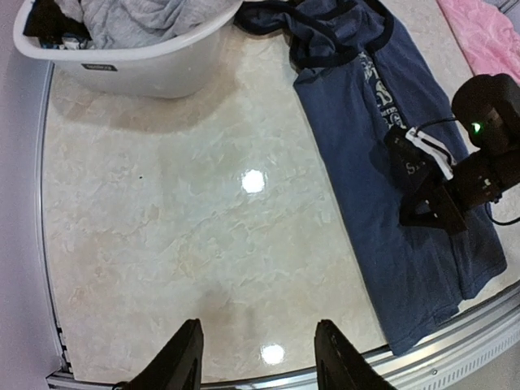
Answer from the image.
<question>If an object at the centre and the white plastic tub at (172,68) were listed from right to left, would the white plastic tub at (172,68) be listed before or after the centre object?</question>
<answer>after</answer>
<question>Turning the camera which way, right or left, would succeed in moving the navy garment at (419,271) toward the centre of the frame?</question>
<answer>right</answer>
